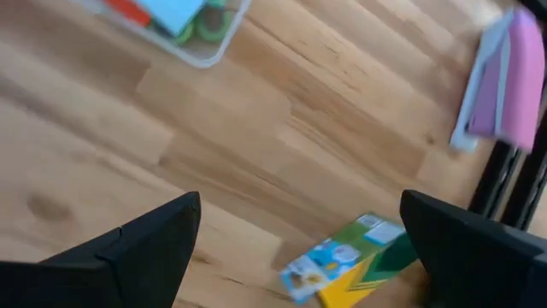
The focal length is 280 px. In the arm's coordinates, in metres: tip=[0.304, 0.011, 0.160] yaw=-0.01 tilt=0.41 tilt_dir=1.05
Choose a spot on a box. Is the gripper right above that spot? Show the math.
Box: at (351, 256)
Where the gripper would land: (252, 172)
Offset right in the picture ≈ 0.080 m
Offset up in the picture ≈ -0.071 m
Picture right, in the arm's axes = (cos(yaw), sin(yaw)) = (cos(-0.01), sin(-0.01)) = (1.000, -0.010)
Picture up, in the arm's axes = (-sin(yaw), cos(yaw)) = (0.010, 1.000)
Move = offset right · picture right + offset up · picture up = 0.080 · (1.000, -0.010) + (-0.071) · (0.010, 1.000) = (0.079, -0.072) m
Target = tip + move = (0.304, 0.011) + (0.079, -0.072) = (0.383, -0.061) m
Distance to move = √(0.079² + (-0.072)²) = 0.107 m
Lined up (within 0.02 m)? 0.107 ≥ 0.02, so no
